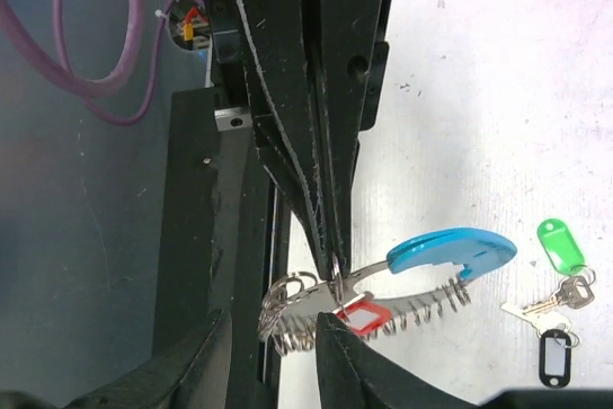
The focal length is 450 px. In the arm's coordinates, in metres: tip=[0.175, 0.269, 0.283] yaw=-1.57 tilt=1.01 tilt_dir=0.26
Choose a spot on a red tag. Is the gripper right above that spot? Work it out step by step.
Red tag: at (362, 316)
Where the gripper would land: (388, 312)
Gap right in the image ≈ 0.018 m, ignoring height (the point only appears left of the landing spot because of the viewpoint)
Gap up in the image ≈ 0.001 m
Image right, in the arm's axes = (cos(yaw), sin(yaw)) = (cos(-1.57), sin(-1.57)) = (0.001, -1.000)
Image up, in the arm's axes = (-sin(yaw), cos(yaw)) = (1.000, 0.001)
Move = gap right · image right + gap up · image up = 0.018 · (0.001, -1.000) + 0.001 · (1.000, 0.001) = (0.001, -0.018) m
Target = tip + move = (0.175, 0.269) + (0.001, -0.018) = (0.176, 0.251) m
Length of the move = √(0.001² + (-0.018)²) = 0.018 m
Lined up (within 0.02 m)? 0.018 < 0.02, so yes
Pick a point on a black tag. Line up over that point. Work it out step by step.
Black tag: at (557, 355)
Where the gripper would land: (388, 312)
Gap right in the image ≈ 0.136 m
Gap up in the image ≈ -0.033 m
Image right, in the arm's axes = (cos(yaw), sin(yaw)) = (cos(-1.57), sin(-1.57)) = (0.001, -1.000)
Image up, in the arm's axes = (-sin(yaw), cos(yaw)) = (1.000, 0.001)
Move = gap right · image right + gap up · image up = 0.136 · (0.001, -1.000) + (-0.033) · (1.000, 0.001) = (-0.033, -0.136) m
Target = tip + move = (0.175, 0.269) + (-0.033, -0.136) = (0.142, 0.133) m
Length of the move = √((-0.033)² + (-0.136)²) = 0.140 m
Lined up to begin with (within 0.02 m)? 0.140 ≥ 0.02, so no
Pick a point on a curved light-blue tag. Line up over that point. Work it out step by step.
Curved light-blue tag: at (452, 251)
Where the gripper would land: (388, 312)
Gap right in the image ≈ 0.057 m
Gap up in the image ≈ 0.029 m
Image right, in the arm's axes = (cos(yaw), sin(yaw)) = (cos(-1.57), sin(-1.57)) = (0.001, -1.000)
Image up, in the arm's axes = (-sin(yaw), cos(yaw)) = (1.000, 0.001)
Move = gap right · image right + gap up · image up = 0.057 · (0.001, -1.000) + 0.029 · (1.000, 0.001) = (0.029, -0.057) m
Target = tip + move = (0.175, 0.269) + (0.029, -0.057) = (0.204, 0.212) m
Length of the move = √(0.029² + (-0.057)²) = 0.064 m
Lined up to begin with (within 0.02 m)? 0.064 ≥ 0.02, so no
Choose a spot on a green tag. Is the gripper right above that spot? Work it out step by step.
Green tag: at (562, 245)
Where the gripper would land: (388, 312)
Gap right in the image ≈ 0.143 m
Gap up in the image ≈ 0.057 m
Image right, in the arm's axes = (cos(yaw), sin(yaw)) = (cos(-1.57), sin(-1.57)) = (0.001, -1.000)
Image up, in the arm's axes = (-sin(yaw), cos(yaw)) = (1.000, 0.001)
Move = gap right · image right + gap up · image up = 0.143 · (0.001, -1.000) + 0.057 · (1.000, 0.001) = (0.057, -0.143) m
Target = tip + move = (0.175, 0.269) + (0.057, -0.143) = (0.232, 0.126) m
Length of the move = √(0.057² + (-0.143)²) = 0.154 m
Lined up (within 0.02 m)? 0.154 ≥ 0.02, so no
